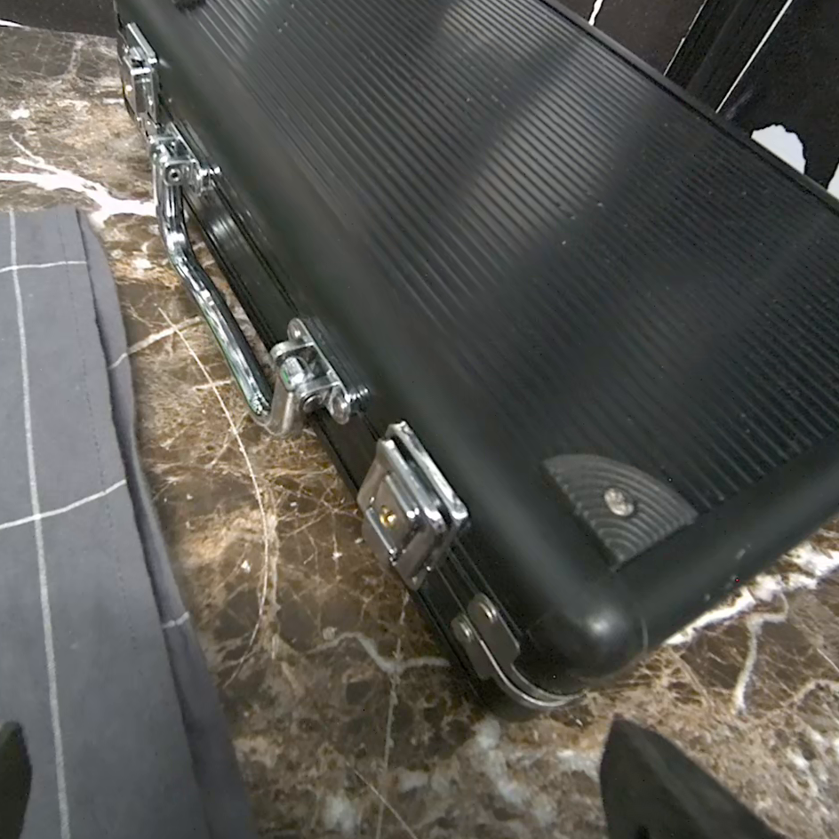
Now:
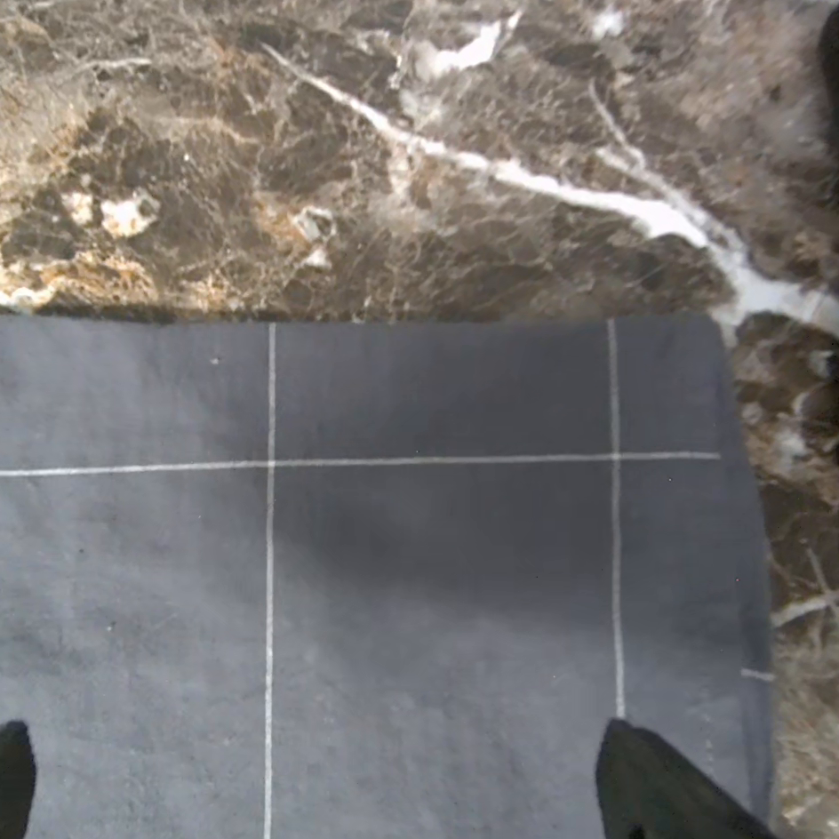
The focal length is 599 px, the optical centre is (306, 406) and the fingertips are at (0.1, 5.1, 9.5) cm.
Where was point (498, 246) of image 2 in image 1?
out of view
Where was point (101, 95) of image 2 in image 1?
out of view
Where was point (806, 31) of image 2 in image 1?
[128, 113]
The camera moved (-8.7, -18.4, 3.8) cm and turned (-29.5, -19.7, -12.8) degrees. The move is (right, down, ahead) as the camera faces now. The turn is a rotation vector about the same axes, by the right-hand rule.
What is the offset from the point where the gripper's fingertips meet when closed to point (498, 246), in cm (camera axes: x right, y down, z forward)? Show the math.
Match in image 1: out of view, so can't triangulate
Depth by eye ≈ 16.5 cm
Right of the camera ≈ 5.3 cm
Down from the camera ≈ -4.1 cm
From the fingertips = (right, down, depth) − fingertips = (5.3, -4.1, 16.5) − (0.1, 5.1, 9.5) = (5.2, -9.2, 7.0) cm
Is that point where the fingertips would close? no
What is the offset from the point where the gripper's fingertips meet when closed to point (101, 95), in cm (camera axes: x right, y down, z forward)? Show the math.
Match in image 1: out of view, so can't triangulate
Depth by eye ≈ 18.5 cm
Right of the camera ≈ -6.3 cm
Down from the camera ≈ -9.0 cm
From the fingertips = (right, down, depth) − fingertips = (-6.3, -9.0, 18.5) − (0.1, 5.1, 9.5) = (-6.4, -14.1, 9.0) cm
Is that point where the fingertips would close? no
